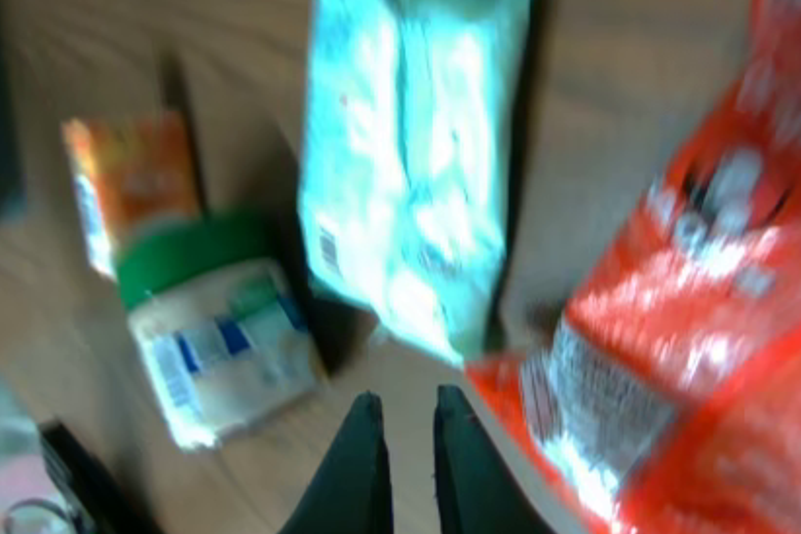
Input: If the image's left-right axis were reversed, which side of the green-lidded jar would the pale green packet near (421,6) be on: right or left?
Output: left
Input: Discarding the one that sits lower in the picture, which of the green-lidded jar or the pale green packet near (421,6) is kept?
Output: the pale green packet
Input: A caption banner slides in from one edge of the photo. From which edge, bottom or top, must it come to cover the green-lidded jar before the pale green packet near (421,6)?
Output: bottom
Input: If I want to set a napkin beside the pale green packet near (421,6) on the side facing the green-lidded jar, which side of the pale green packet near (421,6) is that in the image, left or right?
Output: left
